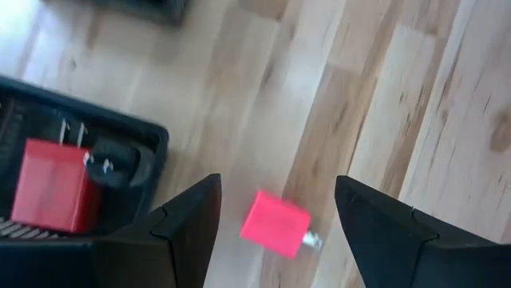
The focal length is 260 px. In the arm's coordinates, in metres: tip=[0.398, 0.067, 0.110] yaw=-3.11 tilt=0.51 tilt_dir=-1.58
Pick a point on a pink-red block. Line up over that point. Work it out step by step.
Pink-red block: at (275, 224)
Where the gripper would land: (268, 190)
Error right in the image ≈ 0.003 m
Error up in the image ≈ -0.022 m
Image right, in the arm's axes = (cos(yaw), sin(yaw)) = (cos(-3.11), sin(-3.11)) = (-1.000, -0.032)
Image up, in the arm's axes = (-sin(yaw), cos(yaw)) = (0.032, -1.000)
Move = error right × image right + error up × image up = 0.003 × (-1.000, -0.032) + (-0.022) × (0.032, -1.000) = (-0.004, 0.022) m
Target = tip + move = (0.398, 0.067) + (-0.004, 0.022) = (0.394, 0.089) m
Length of the move = √((-0.004)² + 0.022²) = 0.022 m
Lined up before moving (within 0.02 m)? 0.022 ≥ 0.02, so no
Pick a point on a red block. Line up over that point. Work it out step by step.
Red block: at (52, 194)
Where the gripper would land: (268, 190)
Error right in the image ≈ -0.145 m
Error up in the image ≈ -0.002 m
Image right, in the arm's axes = (cos(yaw), sin(yaw)) = (cos(-3.11), sin(-3.11)) = (-1.000, -0.032)
Image up, in the arm's axes = (-sin(yaw), cos(yaw)) = (0.032, -1.000)
Move = error right × image right + error up × image up = -0.145 × (-1.000, -0.032) + (-0.002) × (0.032, -1.000) = (0.145, 0.007) m
Target = tip + move = (0.398, 0.067) + (0.145, 0.007) = (0.543, 0.074) m
Length of the move = √(0.145² + 0.007²) = 0.145 m
Lined up before moving (within 0.02 m)? 0.145 ≥ 0.02, so no
